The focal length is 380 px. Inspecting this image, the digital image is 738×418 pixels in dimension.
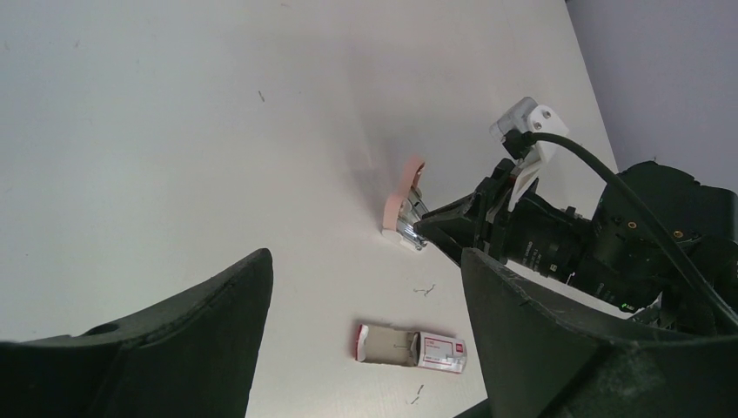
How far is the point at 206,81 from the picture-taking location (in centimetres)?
38.7

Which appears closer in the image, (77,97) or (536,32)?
(77,97)

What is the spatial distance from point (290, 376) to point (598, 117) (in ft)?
2.515

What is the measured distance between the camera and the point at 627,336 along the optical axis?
0.062 m

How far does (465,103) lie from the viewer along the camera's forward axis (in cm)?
57.4

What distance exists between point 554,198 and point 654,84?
1.173ft

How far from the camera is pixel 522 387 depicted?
0.296 feet

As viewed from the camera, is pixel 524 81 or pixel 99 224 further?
pixel 524 81

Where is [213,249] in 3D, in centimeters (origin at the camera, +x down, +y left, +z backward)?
(3.5, 15.0, -35.5)

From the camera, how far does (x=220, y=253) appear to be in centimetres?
35.7

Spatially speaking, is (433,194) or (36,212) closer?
(36,212)

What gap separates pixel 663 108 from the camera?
28.73 inches

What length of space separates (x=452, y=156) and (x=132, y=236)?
398 mm

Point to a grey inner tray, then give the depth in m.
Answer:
[383,344], 0.415 m

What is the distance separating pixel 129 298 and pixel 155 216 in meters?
0.073

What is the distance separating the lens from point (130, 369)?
0.201 ft

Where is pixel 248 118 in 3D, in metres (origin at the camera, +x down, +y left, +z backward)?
(-0.100, 0.132, -0.400)

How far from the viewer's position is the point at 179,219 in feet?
1.135
